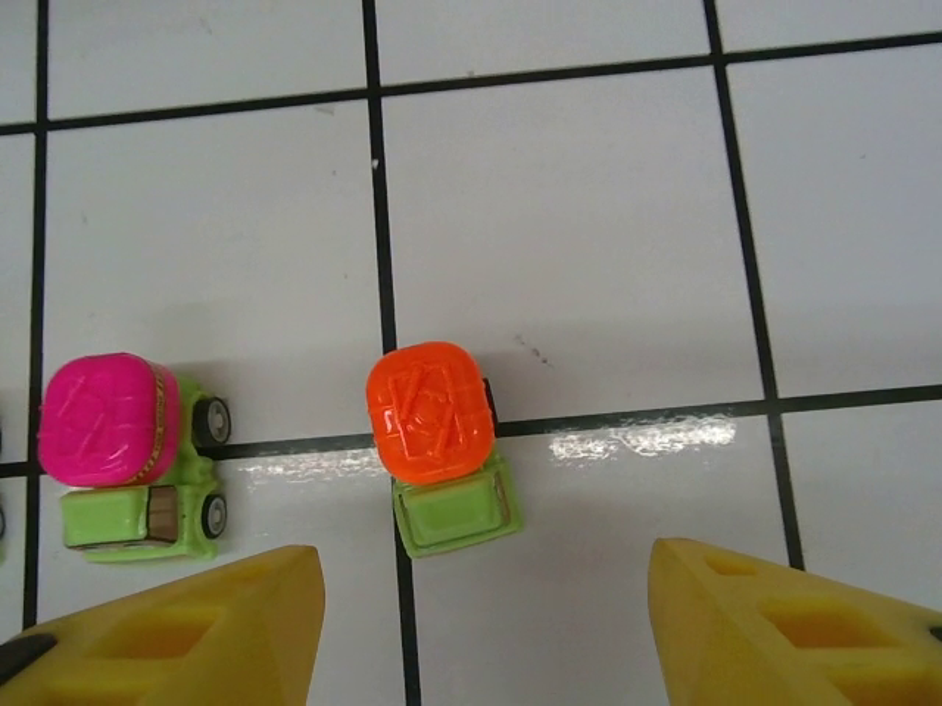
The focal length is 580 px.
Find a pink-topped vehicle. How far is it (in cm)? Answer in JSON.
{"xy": [125, 425], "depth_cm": 12.4}
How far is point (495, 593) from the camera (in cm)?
14.9
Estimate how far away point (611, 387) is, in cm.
15.5
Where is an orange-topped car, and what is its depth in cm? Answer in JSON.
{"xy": [427, 393], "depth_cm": 12.0}
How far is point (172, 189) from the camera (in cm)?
16.7
